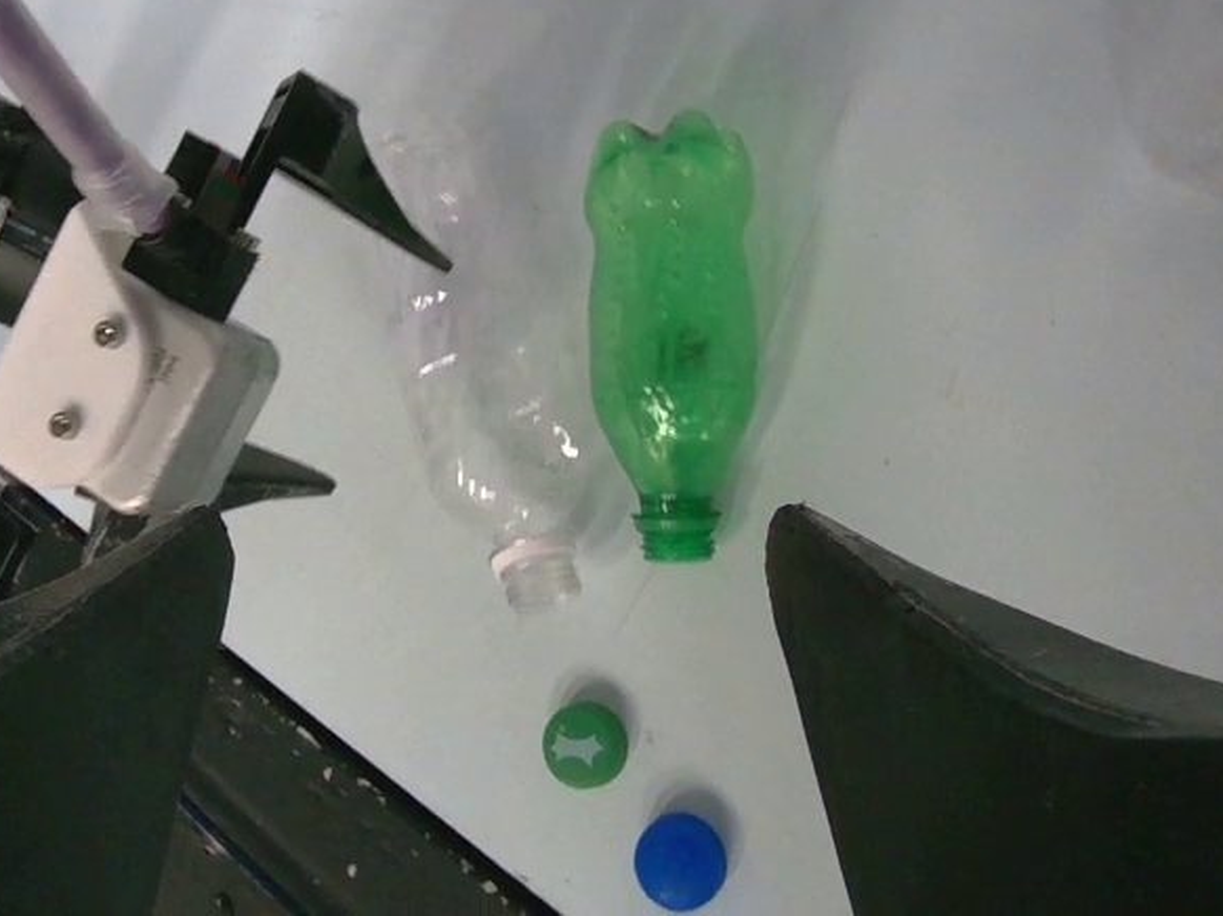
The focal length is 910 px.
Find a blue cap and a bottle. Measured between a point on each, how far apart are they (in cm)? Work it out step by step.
Blue cap: pixel (679, 854), depth ≈ 30.3 cm
Bottle: pixel (667, 192), depth ≈ 31.4 cm
Offset across the image ≈ 22.5 cm
Depth offset = 31.4 - 30.3 = 1.1 cm
Total distance = √(offset across the image² + depth offset²) = √(22.5² + 1.1²) = 22.5 cm
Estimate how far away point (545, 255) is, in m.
0.395
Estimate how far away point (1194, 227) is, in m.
0.292
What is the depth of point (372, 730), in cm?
37.4
